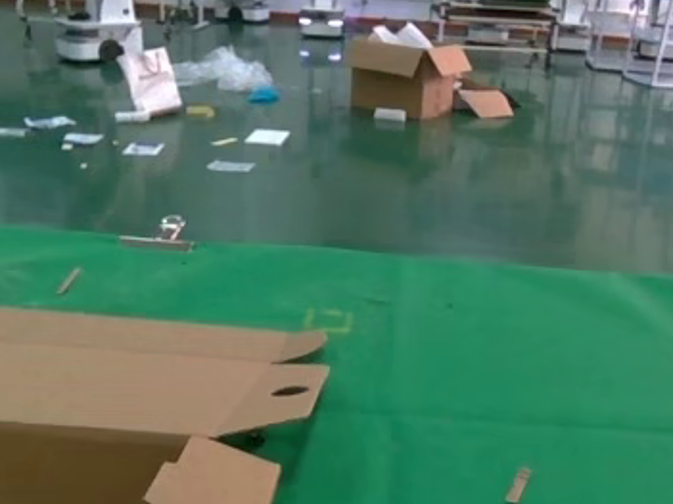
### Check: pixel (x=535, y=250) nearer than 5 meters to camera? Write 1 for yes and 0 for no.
1

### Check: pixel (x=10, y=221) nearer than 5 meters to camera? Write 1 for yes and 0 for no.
1

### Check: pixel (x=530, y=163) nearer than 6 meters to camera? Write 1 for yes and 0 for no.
1

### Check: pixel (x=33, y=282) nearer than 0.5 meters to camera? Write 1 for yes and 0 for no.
0

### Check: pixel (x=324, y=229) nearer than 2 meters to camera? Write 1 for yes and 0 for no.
0

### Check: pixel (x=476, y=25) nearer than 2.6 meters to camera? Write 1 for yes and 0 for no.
0

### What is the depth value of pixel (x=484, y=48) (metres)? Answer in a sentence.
Its depth is about 5.84 meters.

